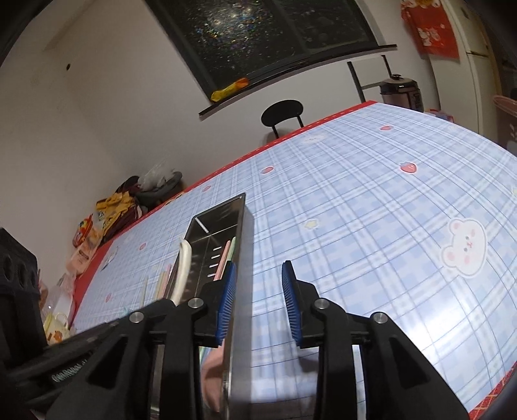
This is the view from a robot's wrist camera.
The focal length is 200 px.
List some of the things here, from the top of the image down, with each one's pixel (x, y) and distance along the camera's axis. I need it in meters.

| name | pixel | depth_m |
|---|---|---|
| yellow bag | [216, 96] | 1.056 |
| black chair | [280, 111] | 0.970 |
| white plastic bag | [162, 172] | 1.080 |
| yellow bag | [109, 209] | 0.933 |
| metal tray | [207, 234] | 0.307 |
| pink straw | [219, 271] | 0.237 |

